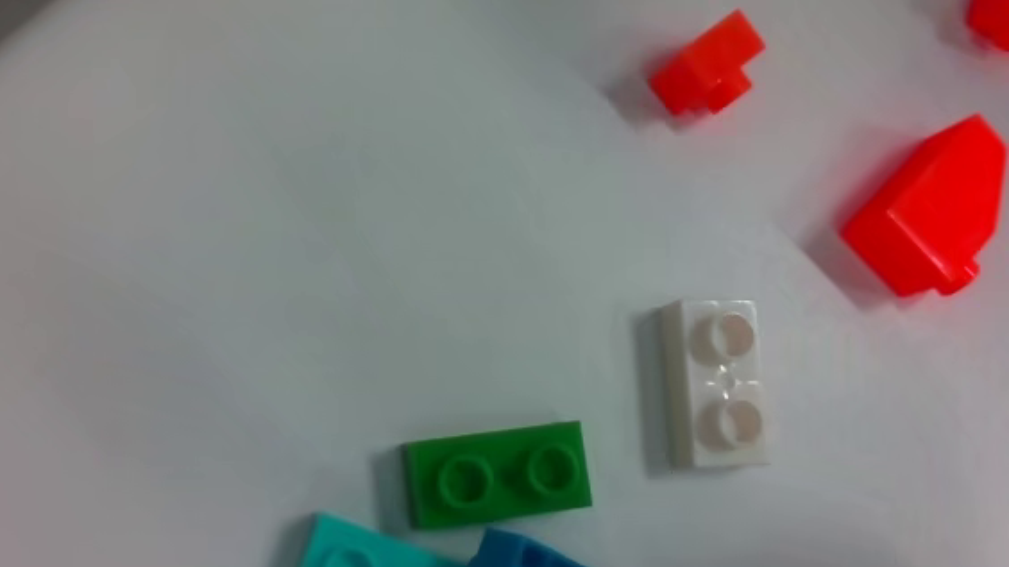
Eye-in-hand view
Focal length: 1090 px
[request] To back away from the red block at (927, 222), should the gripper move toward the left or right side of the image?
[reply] left
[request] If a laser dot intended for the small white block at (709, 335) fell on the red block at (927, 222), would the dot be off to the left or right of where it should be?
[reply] right
